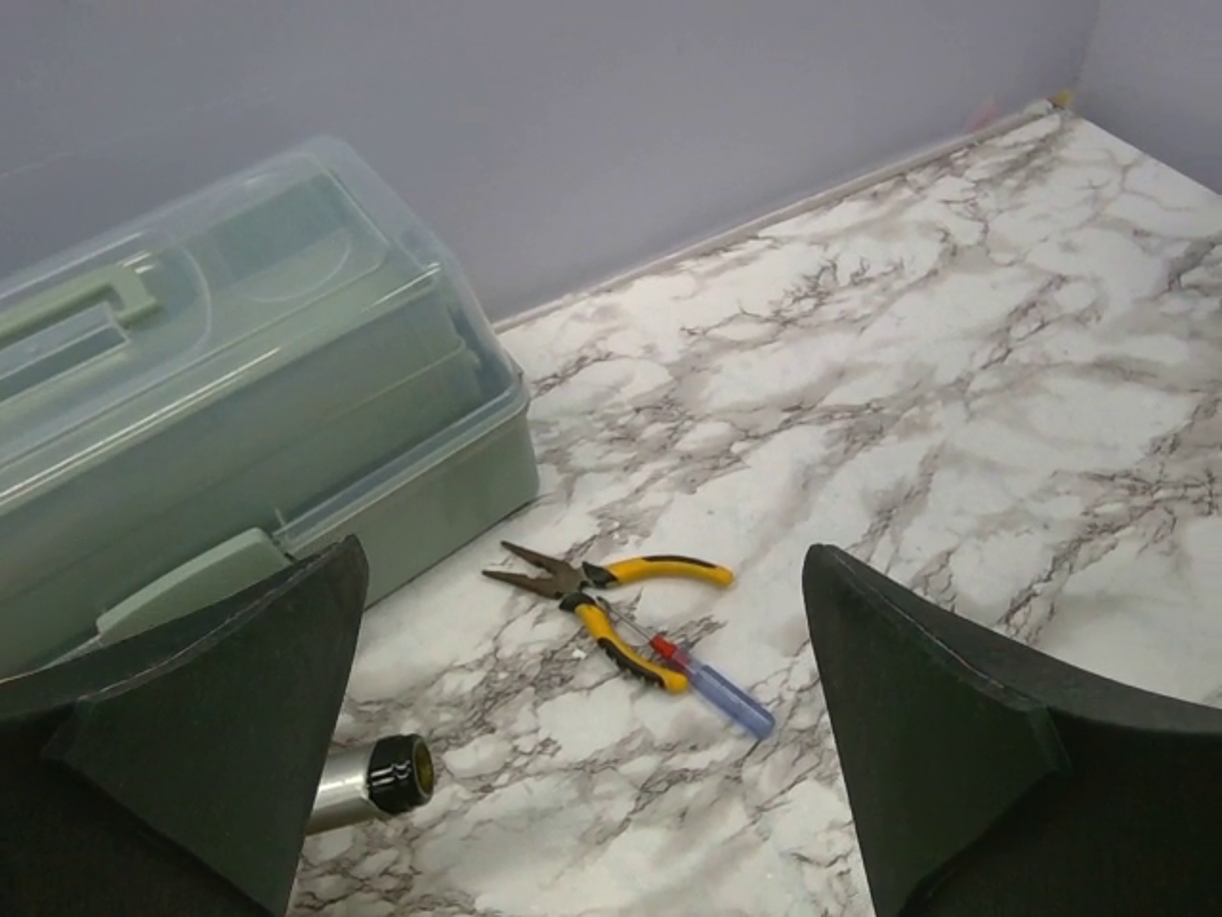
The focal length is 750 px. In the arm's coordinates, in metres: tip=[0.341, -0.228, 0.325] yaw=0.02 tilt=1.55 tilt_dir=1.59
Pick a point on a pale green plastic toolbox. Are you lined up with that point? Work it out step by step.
Pale green plastic toolbox: pixel (256, 377)
Where the gripper would land if lowered vertically: (680, 873)
Offset right in the image ≈ -0.181 m
Offset up in the image ≈ 0.182 m
Image right, in the arm's axes = (cos(yaw), sin(yaw)) = (cos(0.02), sin(0.02)) = (1.000, 0.020)
Image up, in the arm's axes = (-sin(yaw), cos(yaw)) = (-0.020, 1.000)
Move = offset right × image right + offset up × image up = -0.181 × (1.000, 0.020) + 0.182 × (-0.020, 1.000) = (-0.185, 0.178) m
New position = tip + move = (0.341, -0.228) + (-0.185, 0.178) = (0.156, -0.050) m
Length of the move = √((-0.185)² + 0.178²) = 0.257 m
Lined up (within 0.02 m)? 0.257 ≥ 0.02, so no
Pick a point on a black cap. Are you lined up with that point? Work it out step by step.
Black cap: pixel (401, 778)
Where the gripper would land if lowered vertically: (680, 873)
Offset right in the image ≈ -0.093 m
Offset up in the image ≈ 0.006 m
Image right, in the arm's axes = (cos(yaw), sin(yaw)) = (cos(0.02), sin(0.02)) = (1.000, 0.020)
Image up, in the arm's axes = (-sin(yaw), cos(yaw)) = (-0.020, 1.000)
Move = offset right × image right + offset up × image up = -0.093 × (1.000, 0.020) + 0.006 × (-0.020, 1.000) = (-0.093, 0.004) m
New position = tip + move = (0.341, -0.228) + (-0.093, 0.004) = (0.248, -0.224) m
Length of the move = √((-0.093)² + 0.004²) = 0.093 m
Lined up (within 0.02 m)? 0.093 ≥ 0.02, so no
